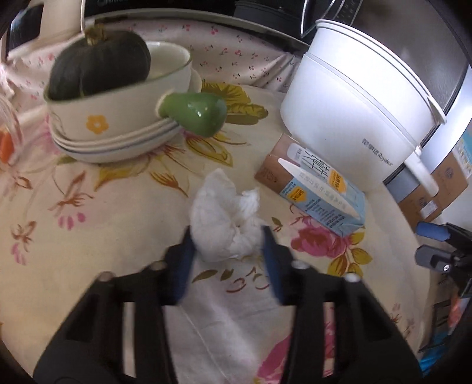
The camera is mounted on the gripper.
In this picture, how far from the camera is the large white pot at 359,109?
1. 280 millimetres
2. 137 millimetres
2. 137 millimetres
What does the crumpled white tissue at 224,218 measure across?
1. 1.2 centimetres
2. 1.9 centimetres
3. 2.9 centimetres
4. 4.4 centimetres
4. 4.4 centimetres
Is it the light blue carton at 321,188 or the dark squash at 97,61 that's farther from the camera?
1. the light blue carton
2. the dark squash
1. the light blue carton
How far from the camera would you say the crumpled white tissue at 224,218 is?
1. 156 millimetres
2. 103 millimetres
2. 103 millimetres
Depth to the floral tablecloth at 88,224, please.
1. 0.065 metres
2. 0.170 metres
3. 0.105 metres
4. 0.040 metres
3. 0.105 metres
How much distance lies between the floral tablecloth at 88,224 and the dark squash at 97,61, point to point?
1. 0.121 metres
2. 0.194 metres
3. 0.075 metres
1. 0.121 metres
